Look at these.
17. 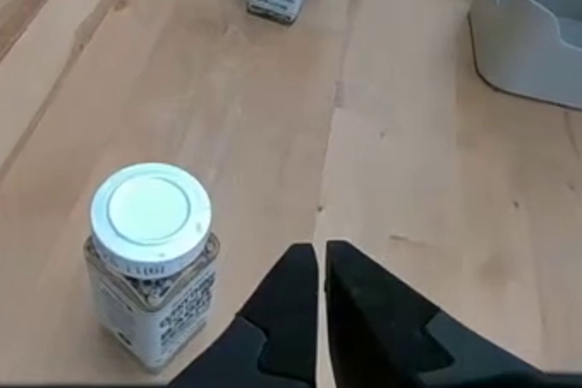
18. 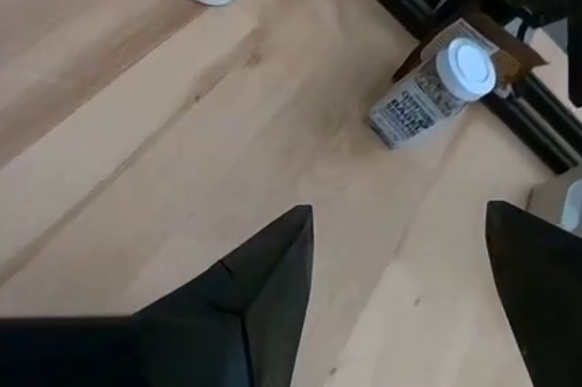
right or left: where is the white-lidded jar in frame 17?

left

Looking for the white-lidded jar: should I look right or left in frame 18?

right

